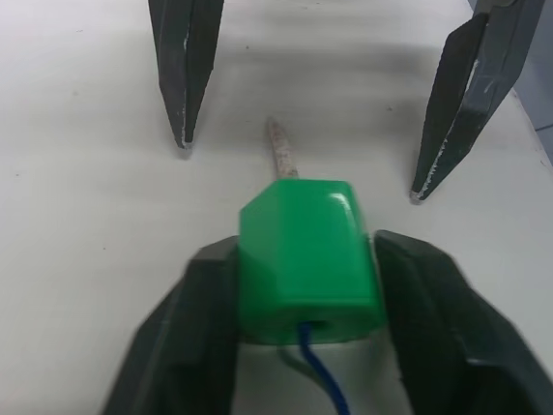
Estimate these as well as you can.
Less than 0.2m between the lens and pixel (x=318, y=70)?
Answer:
yes
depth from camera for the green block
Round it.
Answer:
~0.08m
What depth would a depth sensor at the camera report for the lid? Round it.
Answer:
can't see any lid
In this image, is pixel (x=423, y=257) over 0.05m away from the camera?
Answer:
yes
